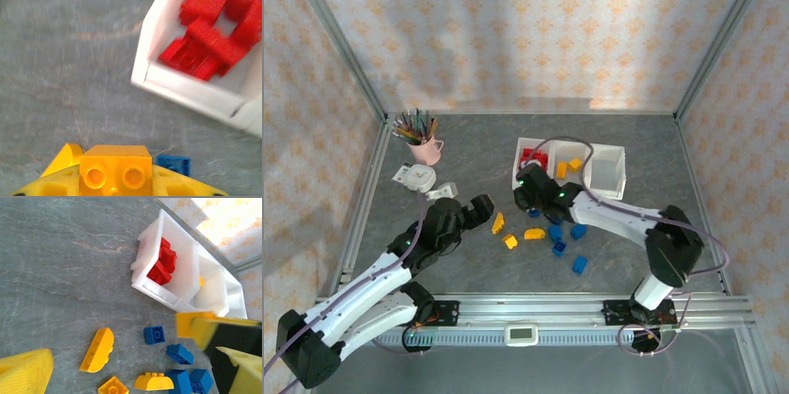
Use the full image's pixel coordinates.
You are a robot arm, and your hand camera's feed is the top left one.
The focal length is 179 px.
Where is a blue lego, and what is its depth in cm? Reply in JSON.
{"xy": [173, 164], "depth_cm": 17.7}
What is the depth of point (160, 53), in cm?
21.2
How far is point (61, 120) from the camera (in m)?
0.232
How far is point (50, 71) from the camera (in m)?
0.254
